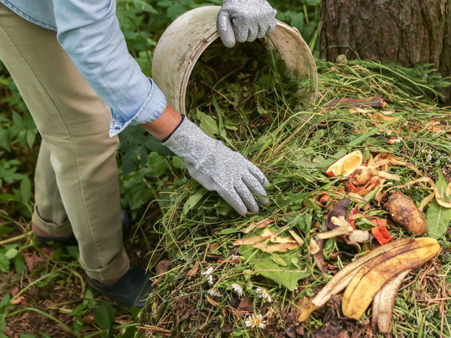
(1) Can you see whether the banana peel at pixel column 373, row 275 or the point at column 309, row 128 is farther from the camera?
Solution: the point at column 309, row 128
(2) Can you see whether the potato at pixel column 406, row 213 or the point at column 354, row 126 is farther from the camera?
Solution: the point at column 354, row 126
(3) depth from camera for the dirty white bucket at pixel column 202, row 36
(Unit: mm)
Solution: about 927 millimeters
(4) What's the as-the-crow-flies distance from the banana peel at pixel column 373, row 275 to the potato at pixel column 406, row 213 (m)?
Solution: about 0.115 meters
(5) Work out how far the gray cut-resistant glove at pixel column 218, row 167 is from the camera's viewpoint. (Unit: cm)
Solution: about 89.0 centimeters
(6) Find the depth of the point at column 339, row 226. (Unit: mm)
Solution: about 851 millimeters
